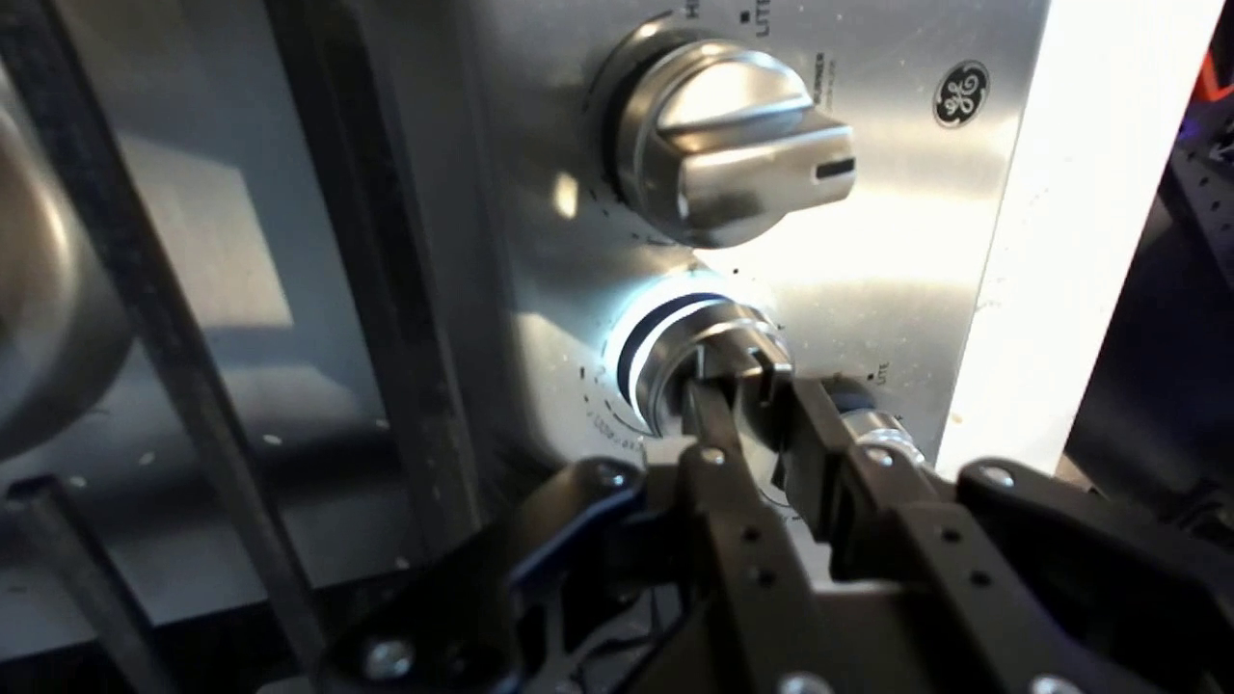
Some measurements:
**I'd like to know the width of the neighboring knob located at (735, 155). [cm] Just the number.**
4.3

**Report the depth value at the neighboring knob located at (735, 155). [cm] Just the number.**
13.1

